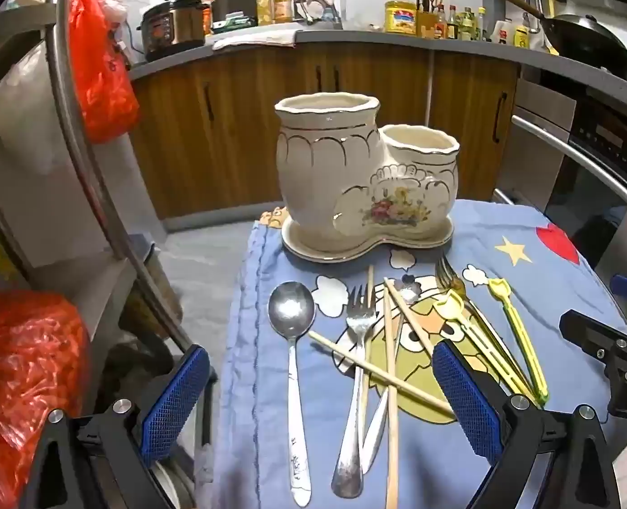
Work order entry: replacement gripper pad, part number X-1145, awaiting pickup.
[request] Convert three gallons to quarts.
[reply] 12 quarts
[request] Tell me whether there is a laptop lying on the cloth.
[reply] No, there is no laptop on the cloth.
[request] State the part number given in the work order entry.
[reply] The part number is X-1145.
[request] which is deeper the cream ceramic utensil holder at <361, 173> or the point at <448, 277>
[reply] The point at <448, 277>
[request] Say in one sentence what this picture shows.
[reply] Black robot grippers with blue pads reach over a blue cloth holding assorted utensils and a cream ceramic holder in a kitchen.
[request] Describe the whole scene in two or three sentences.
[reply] In a kitchen with wooden cabinets and a grey countertop, a surface is covered by a blue cloth with a cartoon print. Metal cutlery, chopsticks and yellow-green utensils lie on it in front of a white floral ceramic container. Red plastic bags and a metal rack are on the left, and black gripper parts with blue pads show along the bottom.
[request] Does the point at <292, 326> lie beyond 9 centimeters of the camera? Reply YES or NO.
[reply] YES
[request] What depth would a depth sensor at the camera report for the metal fork at <355, 376>? A rough figure will do.
[reply] 18 centimeters
